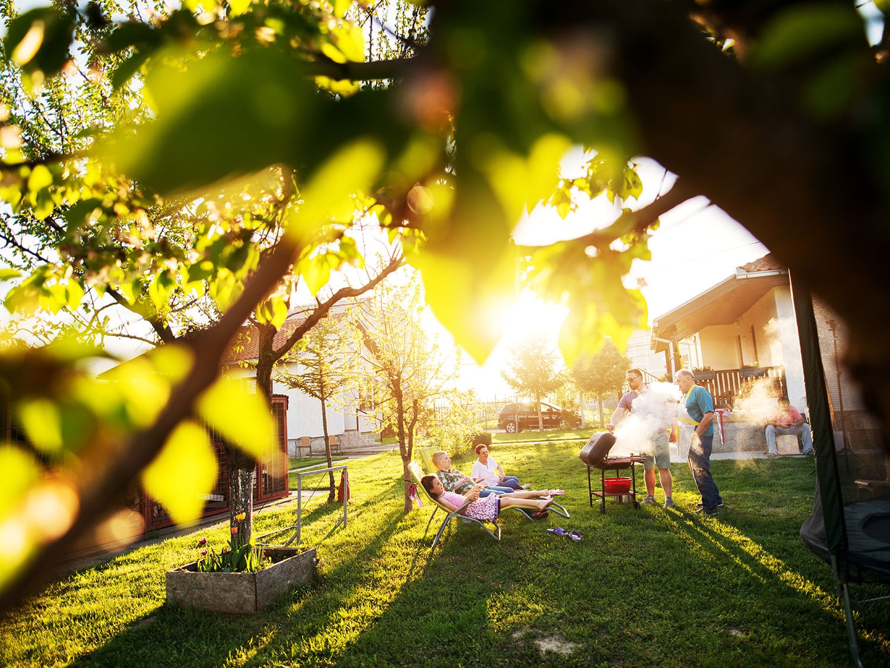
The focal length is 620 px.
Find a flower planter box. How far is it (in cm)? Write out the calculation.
Location: (241, 583)
Edges: (167, 598), (314, 567)
Size in the image = sqrt((314 - 167)^2 + (598 - 567)^2) = 150 px
Real size ≈ 117.2 cm
Distance from the camera = focal length * real size / size in the image = 620 * 117.2 / 150 = 484.4 cm
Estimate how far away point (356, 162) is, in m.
1.386
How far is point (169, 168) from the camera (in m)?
1.320
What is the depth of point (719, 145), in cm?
143.5
